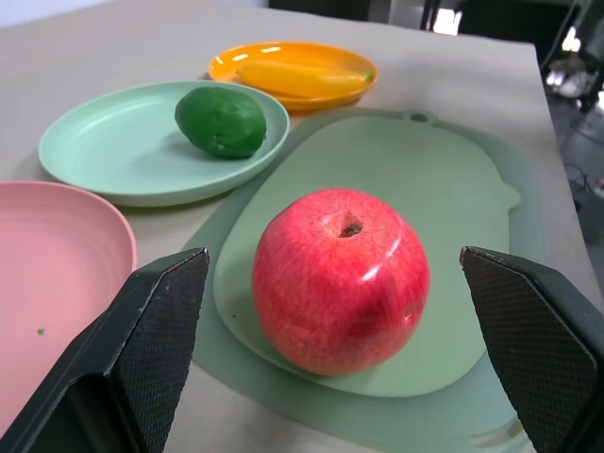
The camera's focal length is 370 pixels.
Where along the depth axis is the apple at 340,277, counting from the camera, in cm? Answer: about 13 centimetres
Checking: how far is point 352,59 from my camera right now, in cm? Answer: about 47 centimetres
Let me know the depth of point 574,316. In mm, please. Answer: about 63 millimetres
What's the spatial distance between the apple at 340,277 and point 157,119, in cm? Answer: about 29 centimetres
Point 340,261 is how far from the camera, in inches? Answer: about 5 inches
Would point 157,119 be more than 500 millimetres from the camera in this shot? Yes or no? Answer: no
